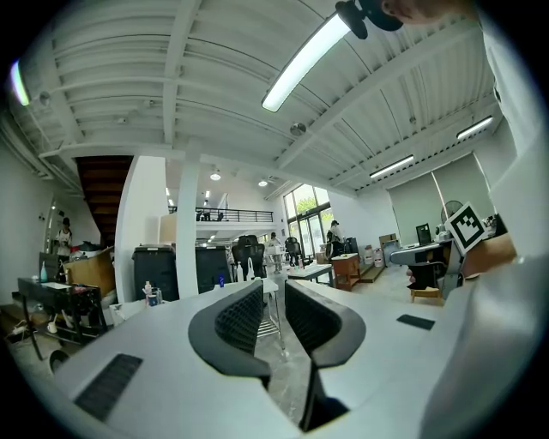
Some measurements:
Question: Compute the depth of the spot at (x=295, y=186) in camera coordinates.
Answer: Its depth is about 8.03 metres.

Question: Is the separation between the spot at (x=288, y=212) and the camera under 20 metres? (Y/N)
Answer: Y

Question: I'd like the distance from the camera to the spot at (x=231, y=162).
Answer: Somewhere near 2.03 metres.

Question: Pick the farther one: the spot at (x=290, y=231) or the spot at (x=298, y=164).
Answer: It would be the spot at (x=290, y=231).

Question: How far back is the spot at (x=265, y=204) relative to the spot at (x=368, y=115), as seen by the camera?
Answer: By about 7.91 metres.

